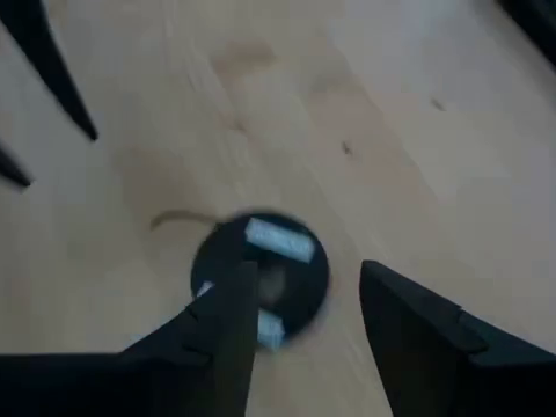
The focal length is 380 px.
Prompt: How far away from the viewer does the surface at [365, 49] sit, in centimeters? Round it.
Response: ~27 cm

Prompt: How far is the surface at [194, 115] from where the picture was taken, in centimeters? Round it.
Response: ~25 cm

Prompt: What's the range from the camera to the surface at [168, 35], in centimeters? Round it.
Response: ~27 cm

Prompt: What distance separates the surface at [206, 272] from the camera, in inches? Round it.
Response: ~7 in

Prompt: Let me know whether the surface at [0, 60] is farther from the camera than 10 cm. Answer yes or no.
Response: yes

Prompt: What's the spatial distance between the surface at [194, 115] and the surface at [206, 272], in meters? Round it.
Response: ~0.12 m

